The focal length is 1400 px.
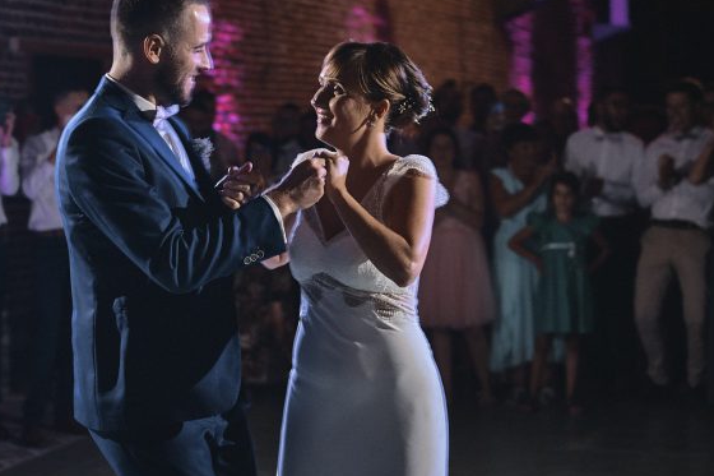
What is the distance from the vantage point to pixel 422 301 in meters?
7.38

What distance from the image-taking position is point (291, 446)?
3025 mm

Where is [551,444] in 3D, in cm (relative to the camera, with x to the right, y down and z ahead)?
(87, 92, 634)

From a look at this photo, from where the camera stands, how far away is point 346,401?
299cm

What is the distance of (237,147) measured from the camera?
9.83m

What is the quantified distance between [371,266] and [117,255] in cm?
70

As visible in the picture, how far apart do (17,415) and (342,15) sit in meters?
6.56

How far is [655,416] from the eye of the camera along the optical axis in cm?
701

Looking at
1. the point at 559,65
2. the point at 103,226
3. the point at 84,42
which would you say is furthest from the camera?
the point at 559,65

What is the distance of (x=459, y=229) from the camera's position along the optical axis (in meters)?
7.46

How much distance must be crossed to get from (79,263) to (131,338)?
19 centimetres

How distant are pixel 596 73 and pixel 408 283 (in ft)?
63.6

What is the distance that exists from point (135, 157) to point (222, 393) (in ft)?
1.51

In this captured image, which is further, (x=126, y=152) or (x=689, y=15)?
(x=689, y=15)

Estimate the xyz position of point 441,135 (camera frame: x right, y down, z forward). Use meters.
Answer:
(0.45, -0.54, 7.43)

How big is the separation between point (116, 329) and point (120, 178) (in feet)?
0.93

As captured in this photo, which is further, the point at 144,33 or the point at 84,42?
the point at 84,42

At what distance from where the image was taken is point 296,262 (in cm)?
311

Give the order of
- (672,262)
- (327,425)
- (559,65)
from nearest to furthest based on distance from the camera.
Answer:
(327,425) < (672,262) < (559,65)

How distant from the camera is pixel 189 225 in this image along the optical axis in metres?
2.46

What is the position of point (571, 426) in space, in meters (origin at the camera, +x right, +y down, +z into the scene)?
(1.02, 0.90, 6.75)

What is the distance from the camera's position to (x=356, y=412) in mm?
2985

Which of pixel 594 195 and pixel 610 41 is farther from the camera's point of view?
pixel 610 41
